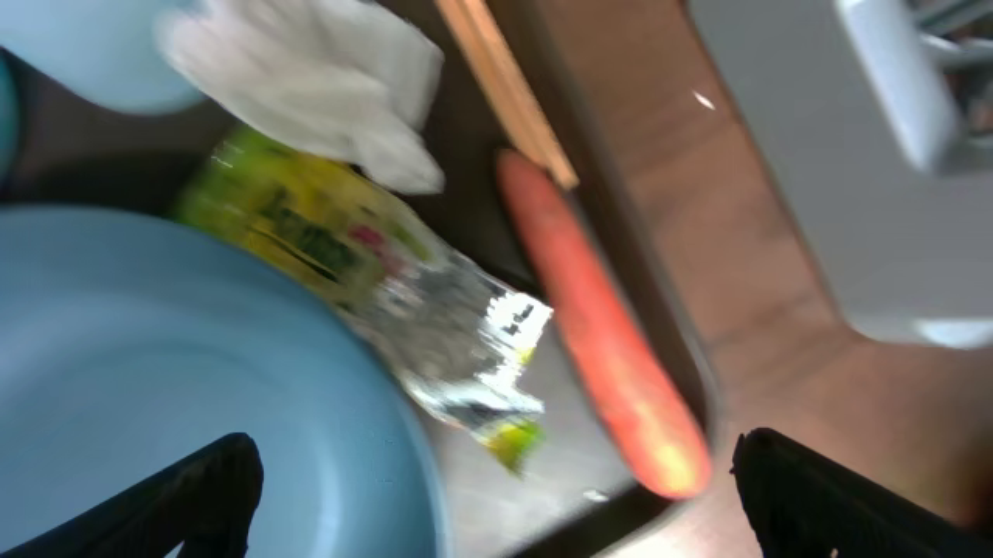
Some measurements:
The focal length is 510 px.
- Suppose someone pokes the brown tray at pixel [101, 157] so it slides left in the picture; does it go toward the centre or away from the centre of the frame?
- away from the centre
- Sorting detections by x ascending, would the brown tray at pixel [101, 157] come after or before an object sitting exactly at the image centre?
- before
